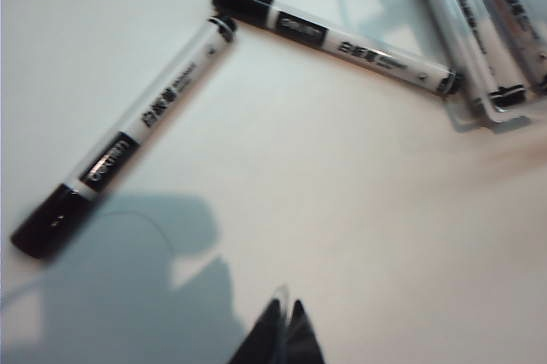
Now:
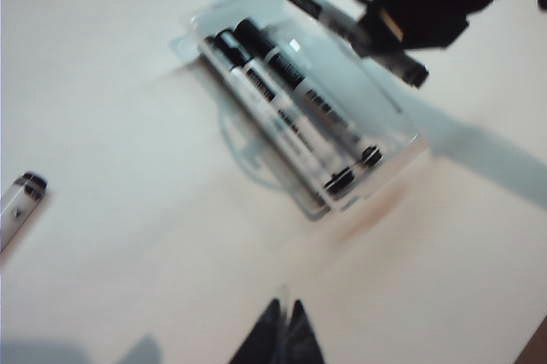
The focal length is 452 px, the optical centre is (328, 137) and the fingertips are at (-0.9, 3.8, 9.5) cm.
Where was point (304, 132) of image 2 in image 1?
[481, 30]
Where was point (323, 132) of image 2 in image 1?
[504, 37]
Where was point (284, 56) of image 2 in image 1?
out of view
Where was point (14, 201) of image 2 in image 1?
[209, 38]
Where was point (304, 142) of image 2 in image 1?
[478, 41]
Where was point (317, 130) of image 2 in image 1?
[497, 32]
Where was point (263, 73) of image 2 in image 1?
out of view
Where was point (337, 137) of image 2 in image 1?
[519, 48]
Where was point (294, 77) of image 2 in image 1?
out of view
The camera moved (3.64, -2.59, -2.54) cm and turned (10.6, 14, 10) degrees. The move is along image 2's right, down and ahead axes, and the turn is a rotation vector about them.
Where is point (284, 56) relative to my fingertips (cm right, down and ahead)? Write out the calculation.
Same point in image 1: out of view, so can't triangulate
Depth: about 34.0 cm
Right of the camera = (x - centre x) * depth / focal length = (284 - 328) * 34.0 / 452 = -3.3 cm
Down from the camera = (y - centre y) * depth / focal length = (56 - 137) * 34.0 / 452 = -6.1 cm
From the fingertips = (right, down, depth) - fingertips = (-3.3, -6.1, 34.0) - (-0.9, 3.8, 9.5) = (-2.4, -9.9, 24.5) cm
If I closed now, would that point be between the fingertips? no
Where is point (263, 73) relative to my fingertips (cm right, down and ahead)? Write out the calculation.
Same point in image 1: out of view, so can't triangulate
Depth: about 32.7 cm
Right of the camera = (x - centre x) * depth / focal length = (263 - 328) * 32.7 / 452 = -4.7 cm
Down from the camera = (y - centre y) * depth / focal length = (73 - 137) * 32.7 / 452 = -4.6 cm
From the fingertips = (right, down, depth) - fingertips = (-4.7, -4.6, 32.7) - (-0.9, 3.8, 9.5) = (-3.8, -8.4, 23.2) cm
If I closed now, would that point be between the fingertips? no
